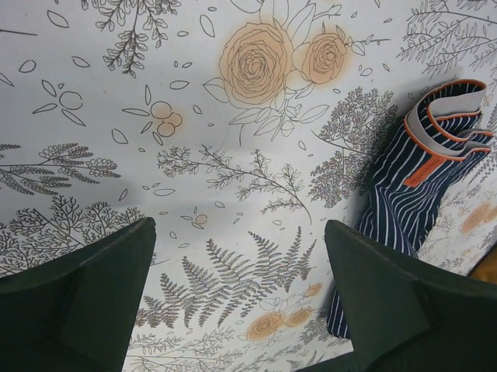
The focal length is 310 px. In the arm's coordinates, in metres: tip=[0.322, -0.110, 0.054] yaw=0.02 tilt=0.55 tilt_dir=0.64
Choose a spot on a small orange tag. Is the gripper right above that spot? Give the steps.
Small orange tag: pixel (436, 160)
Spot straight below the gripper: (211, 189)
Gap right in the image ≈ 0.142 m
Gap up in the image ≈ 0.004 m
Image right, in the arm's axes = (cos(yaw), sin(yaw)) = (cos(0.02), sin(0.02)) = (1.000, 0.020)
Image up, in the arm's axes = (-sin(yaw), cos(yaw)) = (-0.020, 1.000)
Move = gap right × image right + gap up × image up = 0.142 × (1.000, 0.020) + 0.004 × (-0.020, 1.000) = (0.142, 0.007) m
Goal = tip + move = (0.322, -0.110) + (0.142, 0.007) = (0.464, -0.103) m
Distance to move = √(0.142² + 0.007²) = 0.142 m
Lined up (within 0.02 m)? 0.142 ≥ 0.02, so no
